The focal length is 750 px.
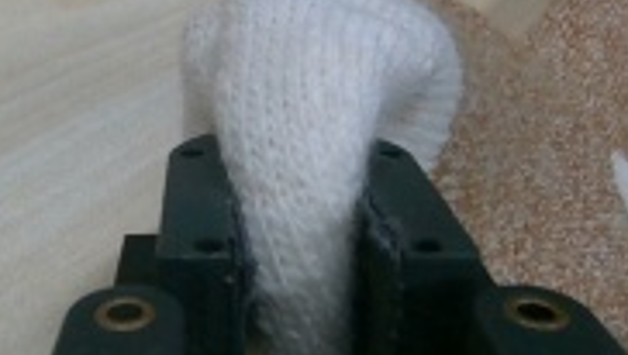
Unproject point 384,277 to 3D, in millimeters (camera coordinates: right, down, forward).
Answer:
(7, 11, 85)

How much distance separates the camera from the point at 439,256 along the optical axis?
79 mm

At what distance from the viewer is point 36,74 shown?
18.8cm

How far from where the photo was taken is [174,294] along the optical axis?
0.08m

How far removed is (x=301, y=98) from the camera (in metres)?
0.10

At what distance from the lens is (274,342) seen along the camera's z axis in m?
0.09

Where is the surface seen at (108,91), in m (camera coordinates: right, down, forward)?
(-0.056, -0.023, 0.197)

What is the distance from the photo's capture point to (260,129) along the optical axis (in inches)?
4.00

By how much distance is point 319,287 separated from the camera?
0.304 ft

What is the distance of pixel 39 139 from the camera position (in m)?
0.18

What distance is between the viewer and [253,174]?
0.319 ft

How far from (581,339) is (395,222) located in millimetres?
24

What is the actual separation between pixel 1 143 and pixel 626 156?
0.18 metres

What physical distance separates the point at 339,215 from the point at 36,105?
11.8 centimetres

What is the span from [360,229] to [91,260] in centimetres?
9.9

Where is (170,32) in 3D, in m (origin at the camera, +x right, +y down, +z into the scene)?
(-0.042, -0.043, 0.215)

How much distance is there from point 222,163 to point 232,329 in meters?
0.03
